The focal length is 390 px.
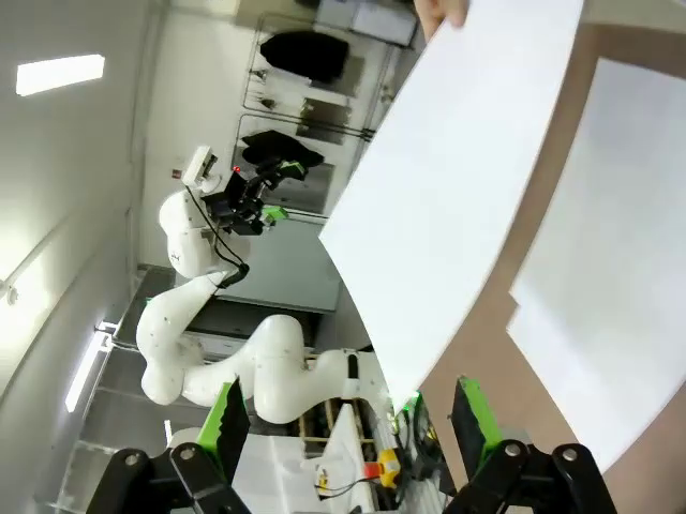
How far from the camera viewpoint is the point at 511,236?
0.452 metres

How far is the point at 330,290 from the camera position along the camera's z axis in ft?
16.312

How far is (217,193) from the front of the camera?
63.0 cm

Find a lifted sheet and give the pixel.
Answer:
(461, 193)

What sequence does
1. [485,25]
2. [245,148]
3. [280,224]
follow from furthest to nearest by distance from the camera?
[280,224], [245,148], [485,25]

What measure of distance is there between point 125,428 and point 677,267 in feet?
12.103

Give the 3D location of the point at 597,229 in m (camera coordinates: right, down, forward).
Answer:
(0.243, -0.035, 0.315)

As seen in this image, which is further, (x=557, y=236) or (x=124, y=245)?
(x=124, y=245)

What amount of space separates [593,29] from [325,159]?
3903 millimetres

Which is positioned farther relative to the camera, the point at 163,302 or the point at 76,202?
the point at 76,202

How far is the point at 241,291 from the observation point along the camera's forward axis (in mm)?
4893

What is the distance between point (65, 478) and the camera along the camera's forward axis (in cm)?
220.2

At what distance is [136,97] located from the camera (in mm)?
3276

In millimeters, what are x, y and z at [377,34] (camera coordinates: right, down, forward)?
(312, -2166, 3174)

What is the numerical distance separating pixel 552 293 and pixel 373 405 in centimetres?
63.5

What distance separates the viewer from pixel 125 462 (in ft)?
0.272

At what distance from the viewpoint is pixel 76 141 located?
2331 mm

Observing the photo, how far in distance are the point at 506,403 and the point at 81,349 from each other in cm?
366.2
